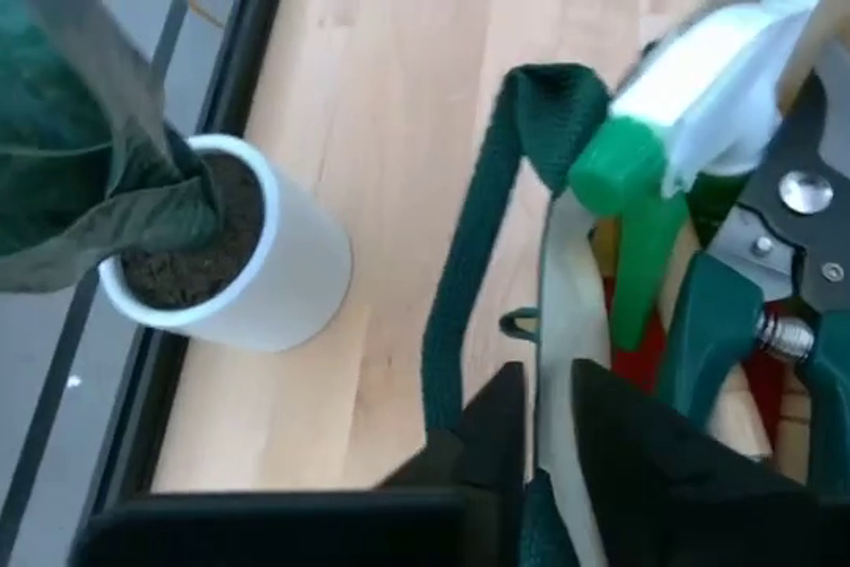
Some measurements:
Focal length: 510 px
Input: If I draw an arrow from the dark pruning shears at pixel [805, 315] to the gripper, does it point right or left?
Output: left
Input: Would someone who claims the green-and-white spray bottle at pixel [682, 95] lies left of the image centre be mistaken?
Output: yes
